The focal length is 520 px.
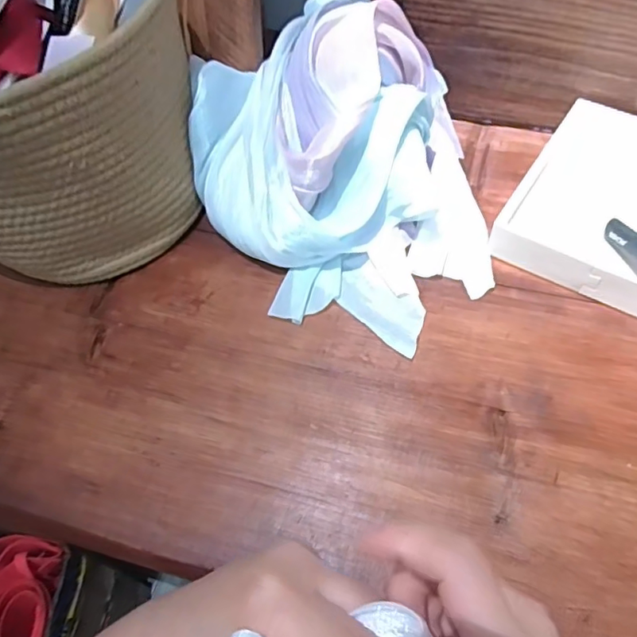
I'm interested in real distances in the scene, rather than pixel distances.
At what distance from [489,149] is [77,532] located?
1.881ft

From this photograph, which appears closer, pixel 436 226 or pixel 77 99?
pixel 77 99

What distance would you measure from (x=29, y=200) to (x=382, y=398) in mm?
339

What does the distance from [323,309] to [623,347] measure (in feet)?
0.891

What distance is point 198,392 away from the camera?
46.4 cm

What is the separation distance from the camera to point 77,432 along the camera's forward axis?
1.487ft

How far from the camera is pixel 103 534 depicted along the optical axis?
39.6 centimetres

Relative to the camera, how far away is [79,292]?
1.804ft

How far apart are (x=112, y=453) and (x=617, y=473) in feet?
1.352

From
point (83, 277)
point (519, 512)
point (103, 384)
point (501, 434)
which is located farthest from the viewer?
point (83, 277)

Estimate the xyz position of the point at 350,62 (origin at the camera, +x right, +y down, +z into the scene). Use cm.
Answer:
(3.0, -22.6, 51.9)

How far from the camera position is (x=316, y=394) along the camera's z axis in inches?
17.96

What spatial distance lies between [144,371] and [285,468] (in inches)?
6.45

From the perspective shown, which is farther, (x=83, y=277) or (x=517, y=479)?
(x=83, y=277)

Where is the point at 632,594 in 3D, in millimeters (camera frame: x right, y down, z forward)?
(224, 197, 342)

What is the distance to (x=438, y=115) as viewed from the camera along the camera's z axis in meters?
0.621

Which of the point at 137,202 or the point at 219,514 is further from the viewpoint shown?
the point at 137,202

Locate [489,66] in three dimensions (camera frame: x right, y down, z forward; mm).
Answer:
(183, -261, 605)

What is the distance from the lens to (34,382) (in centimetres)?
49.0

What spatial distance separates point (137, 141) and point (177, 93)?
7.6cm

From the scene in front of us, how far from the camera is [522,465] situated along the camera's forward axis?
40.3 centimetres

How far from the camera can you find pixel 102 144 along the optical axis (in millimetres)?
461

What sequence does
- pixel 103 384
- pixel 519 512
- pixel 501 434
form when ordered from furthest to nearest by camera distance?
pixel 103 384, pixel 501 434, pixel 519 512
